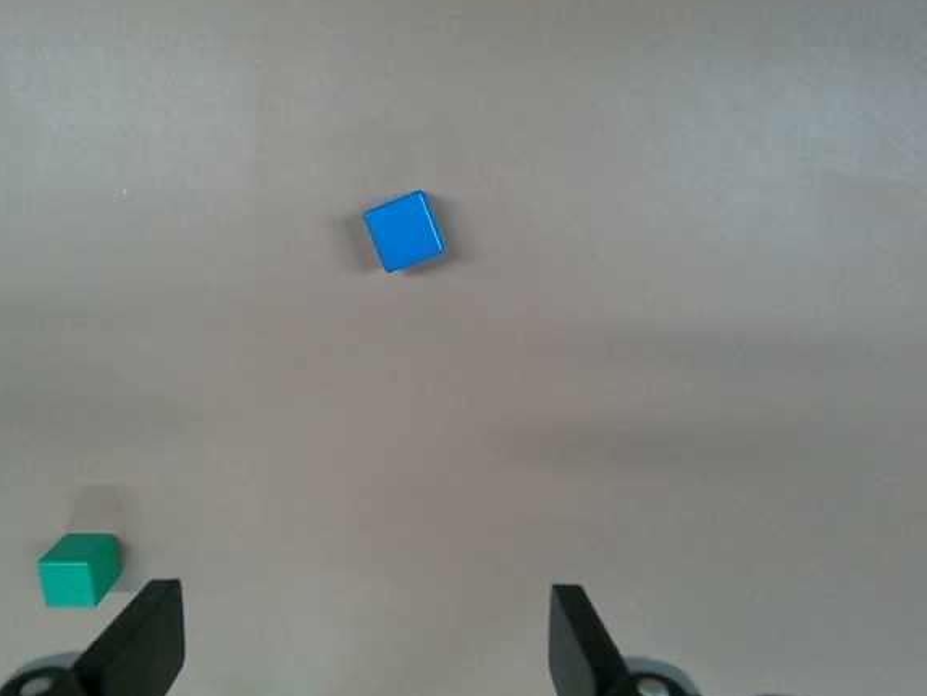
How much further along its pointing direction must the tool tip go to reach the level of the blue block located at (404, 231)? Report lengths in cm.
33cm
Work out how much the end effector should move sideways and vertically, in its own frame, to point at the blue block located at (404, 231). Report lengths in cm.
right 1cm, up 13cm
